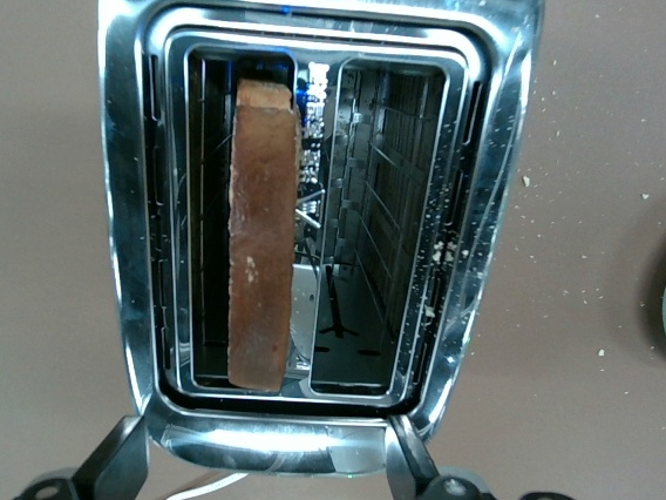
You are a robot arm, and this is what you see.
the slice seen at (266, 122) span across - 1.8 cm
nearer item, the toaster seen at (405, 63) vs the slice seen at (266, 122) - The slice
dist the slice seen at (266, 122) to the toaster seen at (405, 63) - 5.7 cm
